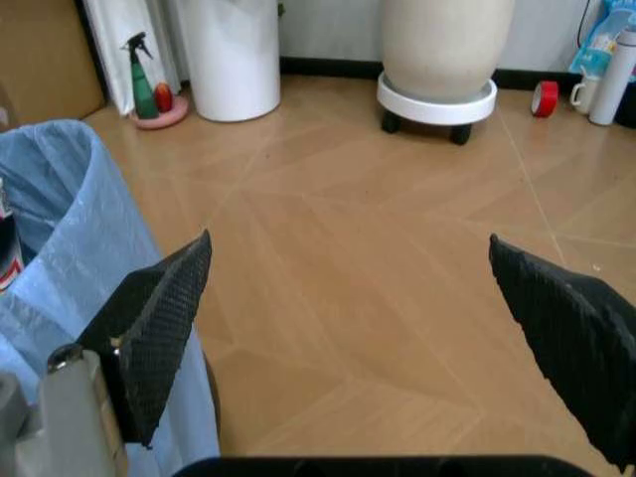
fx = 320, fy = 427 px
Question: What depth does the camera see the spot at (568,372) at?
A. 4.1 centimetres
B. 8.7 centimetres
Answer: B

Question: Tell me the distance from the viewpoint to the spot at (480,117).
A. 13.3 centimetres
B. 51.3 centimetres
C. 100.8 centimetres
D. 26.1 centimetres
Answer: C

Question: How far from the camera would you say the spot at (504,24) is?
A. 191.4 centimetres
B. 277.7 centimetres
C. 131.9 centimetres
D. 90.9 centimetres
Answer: D

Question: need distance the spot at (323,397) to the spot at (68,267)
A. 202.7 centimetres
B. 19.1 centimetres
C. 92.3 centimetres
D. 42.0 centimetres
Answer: D

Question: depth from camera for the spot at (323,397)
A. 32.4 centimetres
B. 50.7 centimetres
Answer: B

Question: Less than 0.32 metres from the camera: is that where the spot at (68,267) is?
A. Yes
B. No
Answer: A

